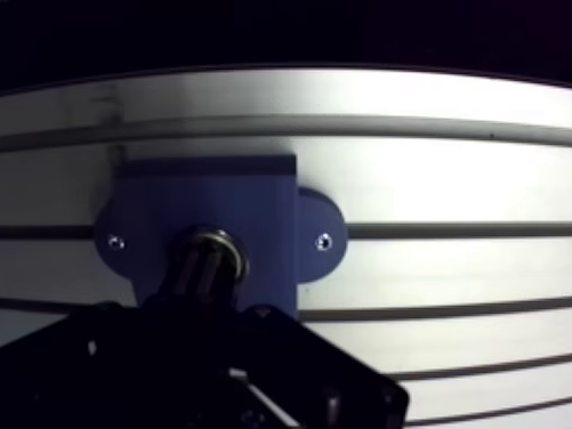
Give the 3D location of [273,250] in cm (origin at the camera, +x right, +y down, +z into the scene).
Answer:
(-0.5, 1.5, 17.7)

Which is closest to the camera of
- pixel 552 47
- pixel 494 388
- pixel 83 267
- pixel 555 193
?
pixel 552 47

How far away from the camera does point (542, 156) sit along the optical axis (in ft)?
0.60

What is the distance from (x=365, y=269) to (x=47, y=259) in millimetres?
169

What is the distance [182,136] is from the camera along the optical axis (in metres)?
0.19

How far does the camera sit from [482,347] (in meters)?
0.23

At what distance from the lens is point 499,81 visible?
169mm

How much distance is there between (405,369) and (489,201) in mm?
112

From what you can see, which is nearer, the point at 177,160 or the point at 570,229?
the point at 177,160

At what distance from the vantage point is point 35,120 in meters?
0.18

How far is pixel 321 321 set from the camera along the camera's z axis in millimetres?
228

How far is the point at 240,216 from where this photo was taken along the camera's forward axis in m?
0.17

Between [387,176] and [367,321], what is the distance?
0.270 feet

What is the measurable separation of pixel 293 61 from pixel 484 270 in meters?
0.14

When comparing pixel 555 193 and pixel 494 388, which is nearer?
pixel 555 193

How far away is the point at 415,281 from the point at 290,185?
9.1 centimetres

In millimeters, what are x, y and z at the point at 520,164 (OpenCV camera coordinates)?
(110, -24, 185)

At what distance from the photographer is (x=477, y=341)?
232mm

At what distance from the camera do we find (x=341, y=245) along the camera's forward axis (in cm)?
19.3

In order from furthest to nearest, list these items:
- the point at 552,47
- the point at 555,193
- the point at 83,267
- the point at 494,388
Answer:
the point at 494,388, the point at 83,267, the point at 555,193, the point at 552,47

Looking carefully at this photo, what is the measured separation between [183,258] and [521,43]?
0.568 ft

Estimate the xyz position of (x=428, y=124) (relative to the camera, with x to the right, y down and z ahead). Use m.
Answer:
(0.063, -0.040, 0.185)

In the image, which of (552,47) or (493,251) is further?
(493,251)
